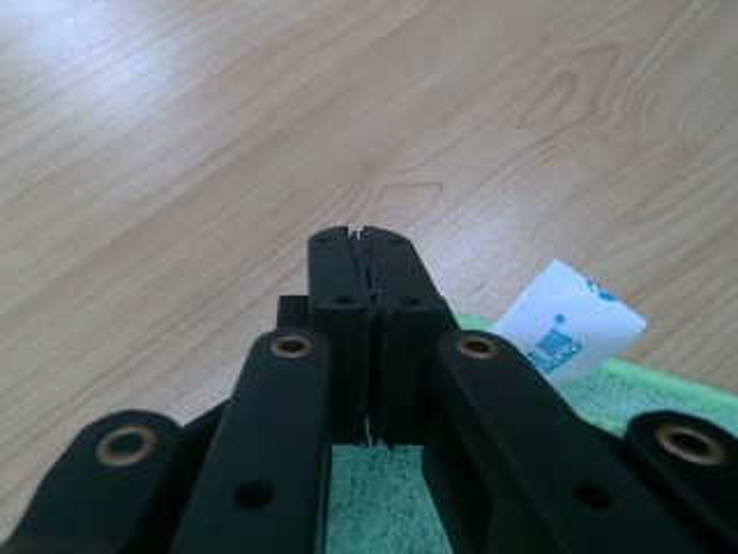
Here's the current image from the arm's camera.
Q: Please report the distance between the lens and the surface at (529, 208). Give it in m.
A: 0.162 m
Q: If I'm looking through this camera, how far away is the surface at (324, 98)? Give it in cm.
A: 17.9 cm
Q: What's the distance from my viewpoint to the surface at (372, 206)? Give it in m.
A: 0.159 m
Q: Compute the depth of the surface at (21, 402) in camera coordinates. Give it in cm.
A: 12.3 cm
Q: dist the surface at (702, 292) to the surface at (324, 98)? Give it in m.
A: 0.134 m
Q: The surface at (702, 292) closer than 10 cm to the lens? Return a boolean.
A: False
